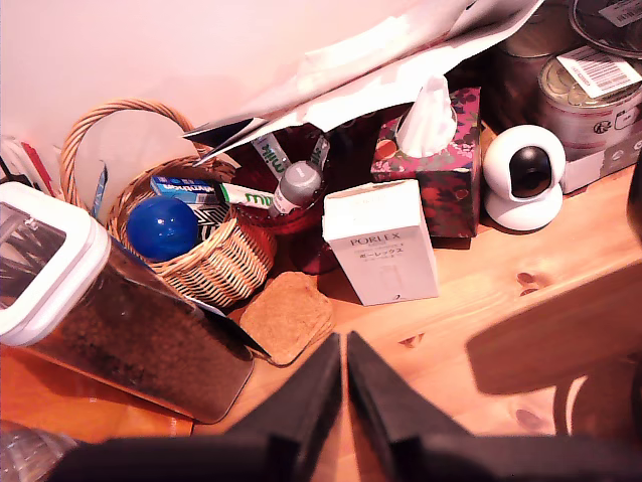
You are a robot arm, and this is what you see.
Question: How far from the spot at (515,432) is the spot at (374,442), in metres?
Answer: 0.286 m.

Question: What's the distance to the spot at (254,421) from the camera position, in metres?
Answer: 0.085 m.

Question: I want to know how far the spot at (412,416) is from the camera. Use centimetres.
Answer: 8.4 cm.

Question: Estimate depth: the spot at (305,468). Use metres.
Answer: 0.078 m.

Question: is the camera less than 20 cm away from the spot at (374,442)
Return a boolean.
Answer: True

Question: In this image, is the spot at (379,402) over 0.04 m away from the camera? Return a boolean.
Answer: True

